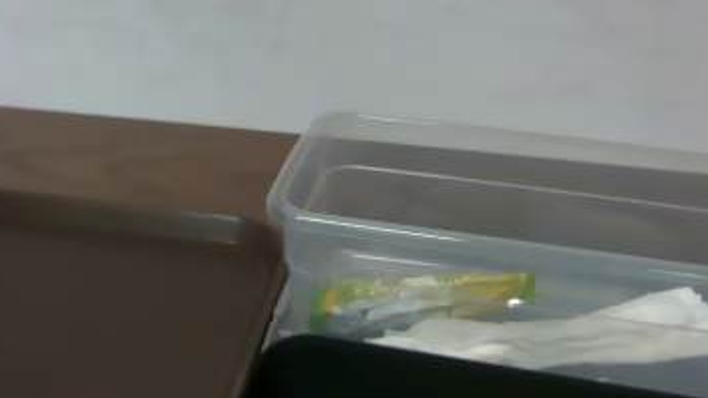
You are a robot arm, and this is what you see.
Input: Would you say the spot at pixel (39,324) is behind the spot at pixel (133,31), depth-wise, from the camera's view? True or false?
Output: false
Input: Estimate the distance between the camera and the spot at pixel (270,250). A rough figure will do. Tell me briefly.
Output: Depth: 0.43 m.
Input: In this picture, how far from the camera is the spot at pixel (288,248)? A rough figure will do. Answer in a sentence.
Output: I'd estimate 0.30 m.
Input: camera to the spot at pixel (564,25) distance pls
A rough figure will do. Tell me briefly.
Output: Maybe 0.56 m.
